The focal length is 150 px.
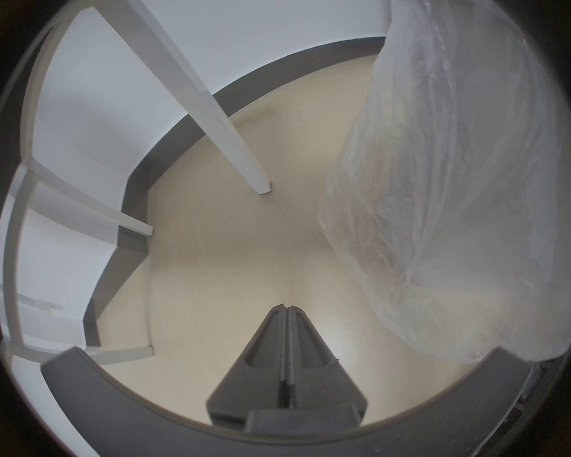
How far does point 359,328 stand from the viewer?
0.557ft

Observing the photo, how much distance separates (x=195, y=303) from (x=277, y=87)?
0.686 metres

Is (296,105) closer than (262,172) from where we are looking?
No

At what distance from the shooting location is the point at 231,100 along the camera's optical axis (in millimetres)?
397

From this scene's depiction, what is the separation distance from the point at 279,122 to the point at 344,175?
25.7 cm

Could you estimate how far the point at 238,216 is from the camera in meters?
0.279

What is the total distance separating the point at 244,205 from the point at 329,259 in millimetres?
181

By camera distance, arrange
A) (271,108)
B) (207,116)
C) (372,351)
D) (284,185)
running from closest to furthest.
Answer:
1. (207,116)
2. (372,351)
3. (284,185)
4. (271,108)

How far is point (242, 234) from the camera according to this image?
0.866 feet

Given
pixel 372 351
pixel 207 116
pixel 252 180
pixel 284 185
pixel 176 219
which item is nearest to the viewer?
pixel 207 116

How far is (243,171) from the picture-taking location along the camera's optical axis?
21.4cm

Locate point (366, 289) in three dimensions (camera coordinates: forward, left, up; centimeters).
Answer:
(18.4, -10.8, -8.0)

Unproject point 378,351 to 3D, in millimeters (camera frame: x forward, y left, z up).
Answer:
(151, -124, -164)

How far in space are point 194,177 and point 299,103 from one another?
1.174 ft

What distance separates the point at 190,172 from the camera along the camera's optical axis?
1.279 ft

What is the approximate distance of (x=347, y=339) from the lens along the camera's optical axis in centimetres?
16.9

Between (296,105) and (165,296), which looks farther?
(296,105)

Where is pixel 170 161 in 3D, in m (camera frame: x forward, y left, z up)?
(0.439, 0.409, 0.242)

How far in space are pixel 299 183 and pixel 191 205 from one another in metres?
0.266

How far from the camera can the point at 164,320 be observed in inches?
10.27

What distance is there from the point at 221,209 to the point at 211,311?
7.70 inches

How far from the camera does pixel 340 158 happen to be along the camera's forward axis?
258mm

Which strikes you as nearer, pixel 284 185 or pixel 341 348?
pixel 341 348
